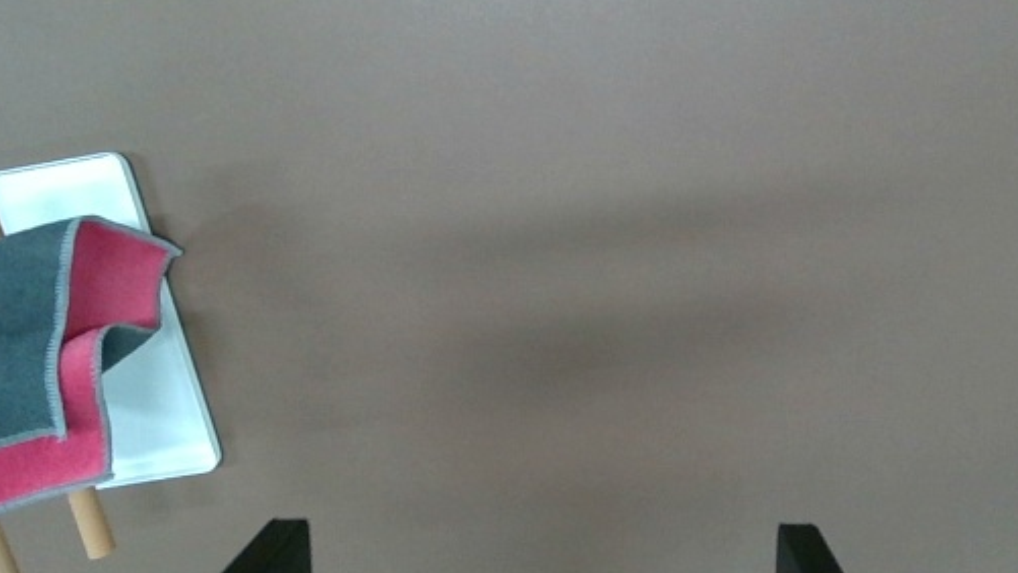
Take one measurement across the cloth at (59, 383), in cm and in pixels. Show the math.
Physical size ~ 16.1 cm
Edge pixels: (59, 222), (59, 490)
Size in pixels = 490 - 222 = 268 px
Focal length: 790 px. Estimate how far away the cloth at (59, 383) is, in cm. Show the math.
Distance from the camera = focal length * physical size / size in pixels = 790 * 16.1 / 268 = 47.5 cm
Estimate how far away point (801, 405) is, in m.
0.571
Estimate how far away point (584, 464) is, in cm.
58.4
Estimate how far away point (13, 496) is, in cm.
45.7
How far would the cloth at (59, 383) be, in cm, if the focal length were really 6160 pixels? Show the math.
Distance from the camera = focal length * physical size / size in pixels = 6160 * 16.1 / 268 = 370.1 cm
